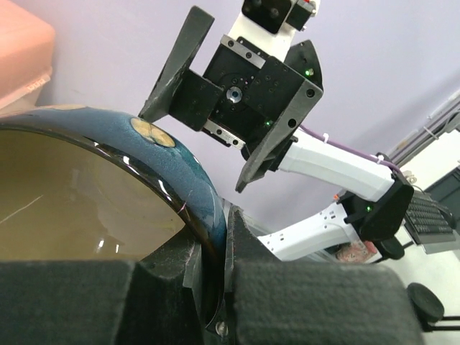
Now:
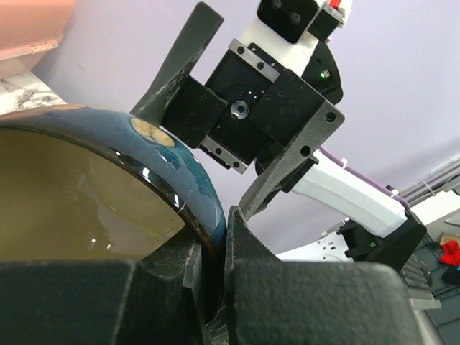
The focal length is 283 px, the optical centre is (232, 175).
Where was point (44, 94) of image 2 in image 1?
hidden
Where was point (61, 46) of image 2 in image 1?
[54, 77]
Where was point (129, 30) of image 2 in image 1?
[107, 48]
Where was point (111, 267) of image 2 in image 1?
on the gripper
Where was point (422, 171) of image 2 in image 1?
[421, 117]
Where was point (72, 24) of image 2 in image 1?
[58, 54]
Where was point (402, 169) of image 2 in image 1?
[400, 120]
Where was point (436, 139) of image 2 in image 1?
[428, 82]
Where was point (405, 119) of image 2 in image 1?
[390, 70]
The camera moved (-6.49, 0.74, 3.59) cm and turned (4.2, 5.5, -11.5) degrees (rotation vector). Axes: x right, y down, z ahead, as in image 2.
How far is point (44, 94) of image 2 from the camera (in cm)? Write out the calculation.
In image 1: hidden, so can't triangulate
Depth ≈ 62.3 cm
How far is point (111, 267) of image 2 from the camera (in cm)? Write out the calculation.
In image 1: it moves with the camera, so can't triangulate
Depth ≈ 3.3 cm
